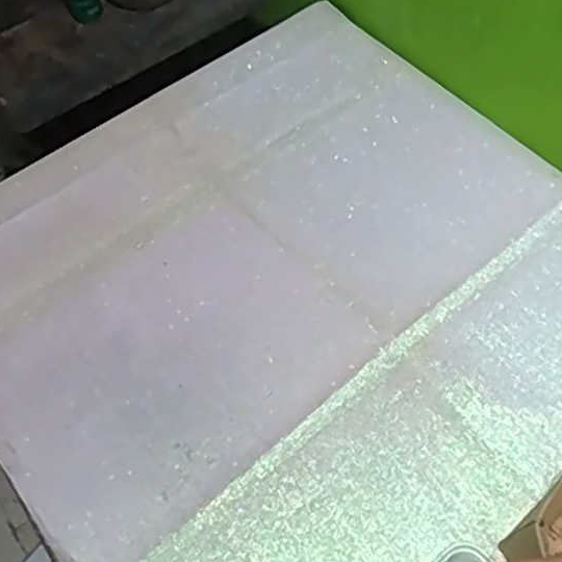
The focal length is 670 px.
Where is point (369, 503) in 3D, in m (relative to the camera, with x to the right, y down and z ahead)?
(0.073, 0.181, 0.554)

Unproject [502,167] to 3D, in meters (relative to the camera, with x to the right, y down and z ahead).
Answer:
(0.243, -0.125, 0.716)

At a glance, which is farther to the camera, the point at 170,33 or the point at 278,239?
the point at 170,33

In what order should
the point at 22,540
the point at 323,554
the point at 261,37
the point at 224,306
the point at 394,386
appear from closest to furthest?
the point at 323,554 < the point at 394,386 < the point at 224,306 < the point at 261,37 < the point at 22,540

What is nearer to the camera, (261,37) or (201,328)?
(201,328)

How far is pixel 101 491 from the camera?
1.909ft

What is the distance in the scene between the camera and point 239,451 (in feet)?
1.92

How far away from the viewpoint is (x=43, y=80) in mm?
870

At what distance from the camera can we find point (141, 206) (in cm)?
73.5

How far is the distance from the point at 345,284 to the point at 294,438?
0.16 meters

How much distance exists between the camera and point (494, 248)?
0.66 meters

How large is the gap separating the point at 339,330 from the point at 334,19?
44.0cm

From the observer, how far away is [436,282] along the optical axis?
2.125 ft

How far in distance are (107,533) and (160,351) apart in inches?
6.31

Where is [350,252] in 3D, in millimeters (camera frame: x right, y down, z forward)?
(72, -30, 690)

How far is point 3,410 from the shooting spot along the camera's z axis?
624 millimetres

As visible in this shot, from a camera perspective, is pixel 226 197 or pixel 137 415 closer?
pixel 137 415

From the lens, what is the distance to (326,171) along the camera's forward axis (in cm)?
74.2

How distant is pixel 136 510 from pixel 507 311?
1.221ft

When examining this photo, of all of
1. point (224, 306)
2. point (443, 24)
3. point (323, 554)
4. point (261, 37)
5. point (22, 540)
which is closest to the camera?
point (323, 554)

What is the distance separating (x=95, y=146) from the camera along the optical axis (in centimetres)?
78.0

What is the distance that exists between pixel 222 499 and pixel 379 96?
19.02 inches

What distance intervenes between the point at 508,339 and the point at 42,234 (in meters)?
0.49
